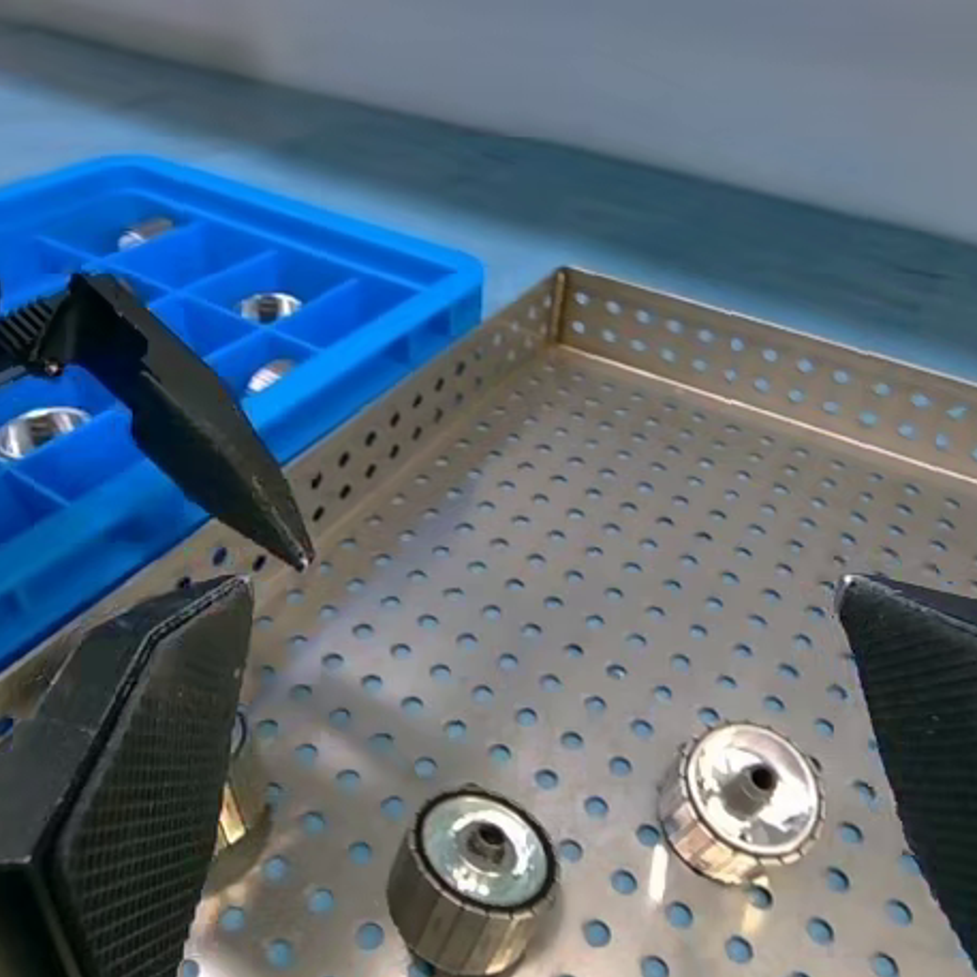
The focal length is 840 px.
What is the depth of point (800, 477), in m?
0.34
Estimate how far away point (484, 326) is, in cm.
34.6
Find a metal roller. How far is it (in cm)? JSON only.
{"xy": [473, 871], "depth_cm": 18.1}
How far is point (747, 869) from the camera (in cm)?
20.5
